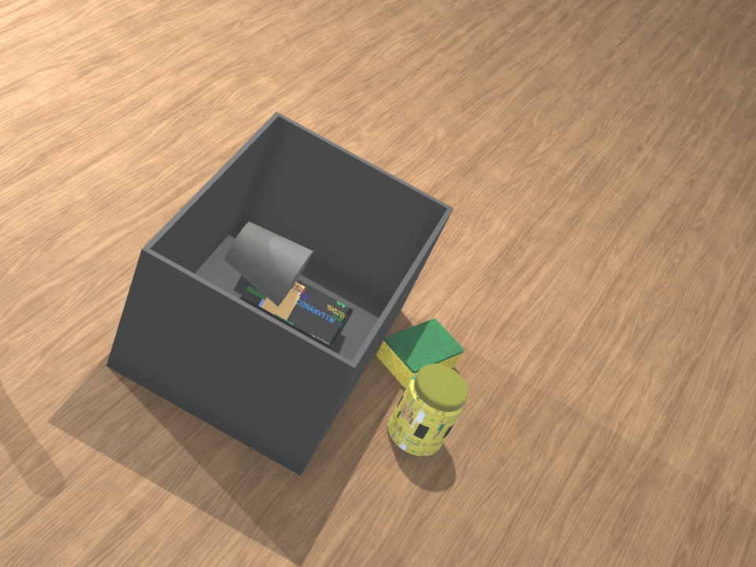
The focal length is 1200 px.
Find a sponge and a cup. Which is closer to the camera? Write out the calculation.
Sponge: pixel (418, 350), depth ≈ 179.0 cm
Cup: pixel (268, 261), depth ≈ 161.9 cm
Comparison: 161.9 < 179.0
Answer: cup
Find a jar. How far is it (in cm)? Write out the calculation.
Location: (428, 409)
Edge pixels: (406, 450), (451, 368)
Size in pixels = √((451 − 406)² + (450 − 368)²) = 94 px
True size ≈ 13.1 cm
Depth = focal length × true size ÷ size in pixels = 1200 × 13.1 ÷ 94 = 167.2 cm
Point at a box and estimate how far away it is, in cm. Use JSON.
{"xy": [303, 309], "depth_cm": 170.1}
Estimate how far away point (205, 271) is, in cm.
180.6
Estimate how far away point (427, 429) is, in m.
1.648
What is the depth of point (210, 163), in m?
2.000
